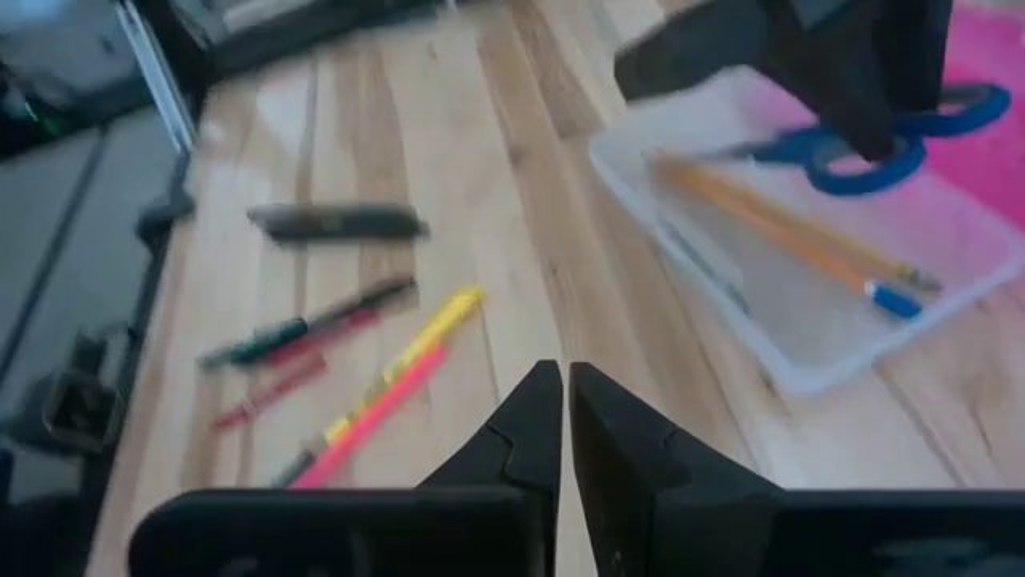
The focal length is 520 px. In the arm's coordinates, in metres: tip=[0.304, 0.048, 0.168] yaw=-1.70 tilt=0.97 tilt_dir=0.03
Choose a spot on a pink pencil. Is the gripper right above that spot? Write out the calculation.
Pink pencil: pixel (414, 377)
Spot straight below the gripper: (619, 530)
Offset right in the image ≈ -0.119 m
Offset up in the image ≈ 0.094 m
Image right, in the arm's axes = (cos(yaw), sin(yaw)) = (cos(-1.70), sin(-1.70)) = (-0.129, -0.992)
Image up, in the arm's axes = (-sin(yaw), cos(yaw)) = (0.992, -0.129)
Move = offset right × image right + offset up × image up = -0.119 × (-0.129, -0.992) + 0.094 × (0.992, -0.129) = (0.109, 0.106) m
Target = tip + move = (0.304, 0.048) + (0.109, 0.106) = (0.413, 0.154) m
Length of the move = √(0.109² + 0.106²) = 0.152 m
Lined up (within 0.02 m)? 0.152 ≥ 0.02, so no
